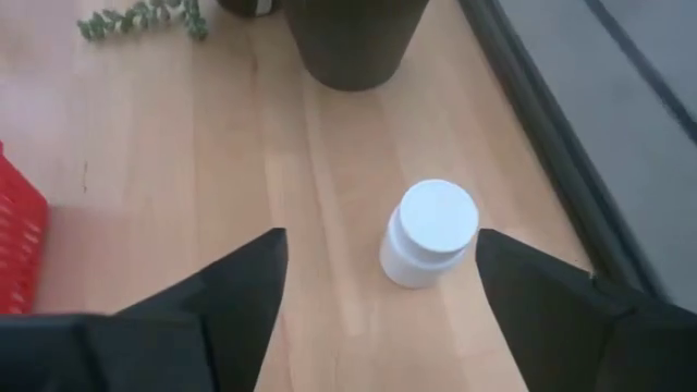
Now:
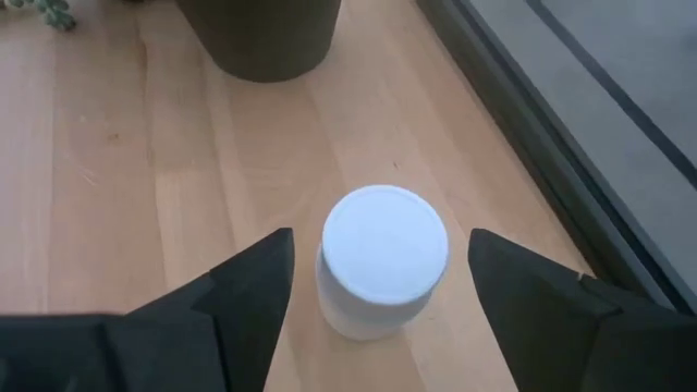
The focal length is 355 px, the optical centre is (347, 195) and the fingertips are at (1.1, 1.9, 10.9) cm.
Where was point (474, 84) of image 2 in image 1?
[511, 100]
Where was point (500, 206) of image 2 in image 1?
[521, 205]
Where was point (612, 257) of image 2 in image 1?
[603, 252]
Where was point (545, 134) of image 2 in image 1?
[561, 144]
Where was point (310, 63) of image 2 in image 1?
[384, 76]
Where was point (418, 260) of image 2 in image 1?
[457, 232]
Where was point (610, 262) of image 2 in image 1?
[602, 256]
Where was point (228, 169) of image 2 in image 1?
[317, 164]
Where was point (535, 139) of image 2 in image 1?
[551, 147]
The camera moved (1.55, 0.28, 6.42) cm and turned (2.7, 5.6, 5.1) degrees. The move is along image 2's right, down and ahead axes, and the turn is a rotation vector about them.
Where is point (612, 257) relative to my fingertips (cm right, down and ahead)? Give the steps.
Same point in image 1: (603, 252)
Lens distortion: small
Without the rotation = (603, 252) rotated by (-2.7, -5.6, -5.1) degrees = (560, 245)
Parallax in x = 560 - 612 = -52 px
Pixels from centre = 560 - 347 = 213 px
Depth = (focal length · move right - pixels from centre · move ahead) / parallax = (355 · 1.55 - 213 · 6.42) / (-52) = (550.25 - 1367.46) / (-52) = -817.21 / (-52) = 15.7 cm
Right of the camera ≈ 11.9 cm
Down from the camera ≈ 2.8 cm
From the fingertips = (right, down, depth) - fingertips = (11.9, 2.8, 15.7) - (1.1, 1.9, 10.9) = (10.8, 0.9, 4.8) cm
Between the fingers? no
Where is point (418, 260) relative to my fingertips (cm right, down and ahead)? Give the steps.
Same point in image 1: (457, 232)
Lens distortion: small
Without the rotation = (457, 232) rotated by (-2.7, -5.6, -5.1) degrees = (424, 240)
Parallax in y = 240 - 260 = -20 px
Pixels from centre = 240 - 195 = 45 px
Depth = (focal length · move down - pixels from centre · move ahead) / parallax = (355 · 0.28 - 45 · 6.42) / (-20) = (99.4 - 288.9) / (-20) = -189.5 / (-20) = 9.5 cm
Right of the camera = (x - centre x) · depth / focal length = (418 - 347) · 9.5 / 355 = 1.9 cm
Down from the camera = (y - centre y) · depth / focal length = (260 - 195) · 9.5 / 355 = 1.7 cm
From the fingertips = (right, down, depth) - fingertips = (1.9, 1.7, 9.5) - (1.1, 1.9, 10.9) = (0.8, -0.2, -1.4) cm
Between the fingers? yes
